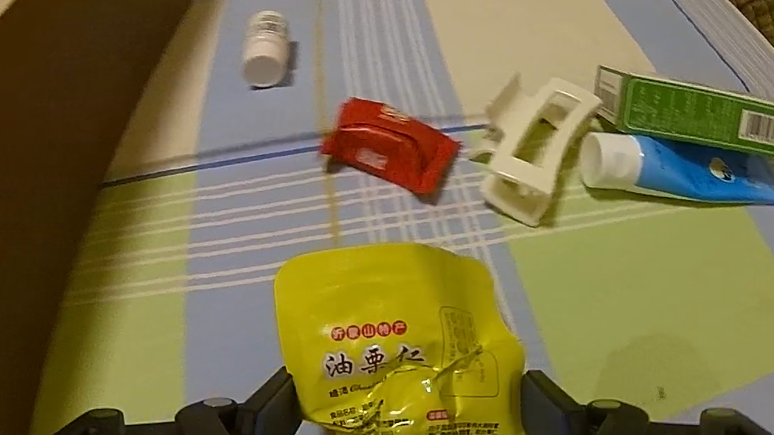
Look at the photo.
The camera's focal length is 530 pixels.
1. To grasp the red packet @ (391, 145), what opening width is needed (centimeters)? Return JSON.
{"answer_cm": 3.4}
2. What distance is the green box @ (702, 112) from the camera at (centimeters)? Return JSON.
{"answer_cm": 23.3}
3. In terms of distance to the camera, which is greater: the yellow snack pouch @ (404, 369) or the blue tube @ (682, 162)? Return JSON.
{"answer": "blue tube"}
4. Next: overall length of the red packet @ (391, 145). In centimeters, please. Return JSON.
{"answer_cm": 5.9}
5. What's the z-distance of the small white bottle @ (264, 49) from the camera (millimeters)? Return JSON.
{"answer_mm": 269}
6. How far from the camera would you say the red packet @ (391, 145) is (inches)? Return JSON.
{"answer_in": 9.5}
